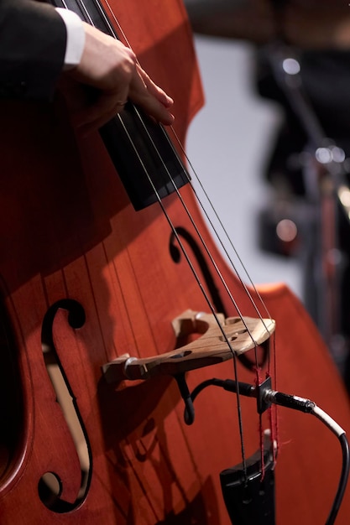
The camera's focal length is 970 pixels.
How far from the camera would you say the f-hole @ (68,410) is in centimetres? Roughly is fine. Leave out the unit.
95
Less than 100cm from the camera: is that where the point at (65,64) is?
Yes.
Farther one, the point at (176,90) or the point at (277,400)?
point at (176,90)
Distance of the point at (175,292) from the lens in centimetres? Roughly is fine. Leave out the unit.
107
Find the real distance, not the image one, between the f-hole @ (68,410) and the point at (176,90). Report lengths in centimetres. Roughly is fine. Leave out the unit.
42
